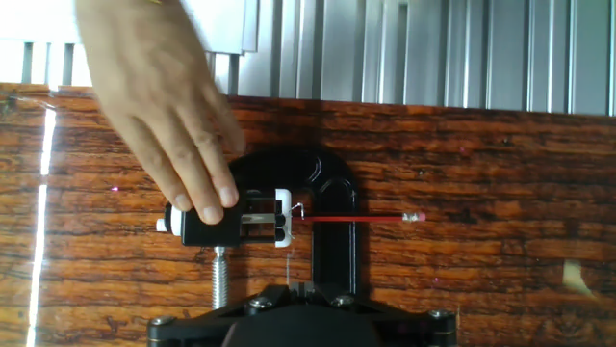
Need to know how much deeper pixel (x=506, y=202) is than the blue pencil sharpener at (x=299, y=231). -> no blue pencil sharpener visible
How far does the camera sit from the red pencil? -> about 0.40 metres
Find a small black-and-white sharpener. Give the pixel, then the depth in m. -> (x=236, y=224), 0.33 metres
camera to pixel (x=461, y=21) distance pls -> about 0.42 metres
Report the depth value at pixel (x=398, y=261). -> about 0.41 metres
